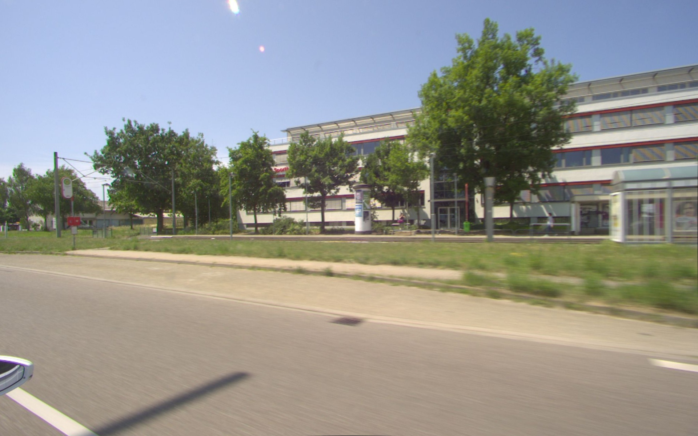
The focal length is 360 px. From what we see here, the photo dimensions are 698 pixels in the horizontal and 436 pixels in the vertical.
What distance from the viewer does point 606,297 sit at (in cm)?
609

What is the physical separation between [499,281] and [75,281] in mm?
11706

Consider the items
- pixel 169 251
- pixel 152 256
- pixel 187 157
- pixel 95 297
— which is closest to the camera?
pixel 95 297

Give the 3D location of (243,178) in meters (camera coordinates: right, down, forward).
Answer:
(-10.96, -4.60, 36.75)

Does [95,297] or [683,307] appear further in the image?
[95,297]

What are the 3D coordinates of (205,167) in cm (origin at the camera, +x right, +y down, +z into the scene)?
(-1678, -644, 4172)

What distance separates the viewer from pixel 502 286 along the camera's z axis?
725 cm

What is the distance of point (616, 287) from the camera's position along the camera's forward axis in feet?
22.4

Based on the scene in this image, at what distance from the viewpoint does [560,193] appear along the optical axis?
3532 centimetres

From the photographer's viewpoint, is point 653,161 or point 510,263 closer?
point 510,263

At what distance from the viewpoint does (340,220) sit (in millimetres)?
45720

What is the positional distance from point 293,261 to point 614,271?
911cm

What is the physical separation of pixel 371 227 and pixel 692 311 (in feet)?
110

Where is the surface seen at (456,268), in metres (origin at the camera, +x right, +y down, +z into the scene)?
(2.95, 1.16, 9.85)

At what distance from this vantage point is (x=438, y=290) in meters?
7.80

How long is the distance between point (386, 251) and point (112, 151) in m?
41.2

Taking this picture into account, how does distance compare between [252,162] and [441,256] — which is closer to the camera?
[441,256]

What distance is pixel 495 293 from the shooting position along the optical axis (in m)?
7.08

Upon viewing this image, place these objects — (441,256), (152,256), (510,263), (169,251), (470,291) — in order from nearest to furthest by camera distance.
(470,291), (510,263), (441,256), (152,256), (169,251)

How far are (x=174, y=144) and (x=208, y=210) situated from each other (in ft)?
34.7

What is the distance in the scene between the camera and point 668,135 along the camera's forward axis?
1244 inches

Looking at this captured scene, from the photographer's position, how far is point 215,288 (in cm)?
877

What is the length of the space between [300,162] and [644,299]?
96.5ft
